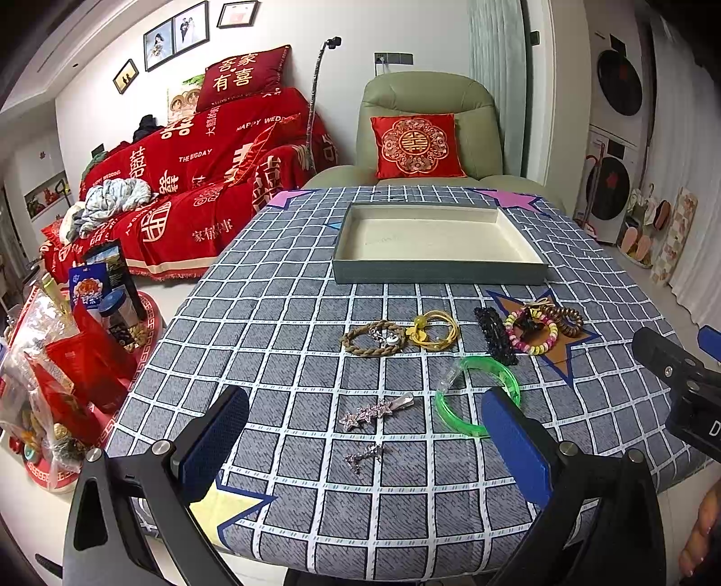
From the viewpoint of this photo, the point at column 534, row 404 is 0.205 meters away.
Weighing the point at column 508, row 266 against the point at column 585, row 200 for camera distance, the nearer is the point at column 508, row 266.
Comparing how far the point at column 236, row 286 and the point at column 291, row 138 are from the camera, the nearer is the point at column 236, row 286.
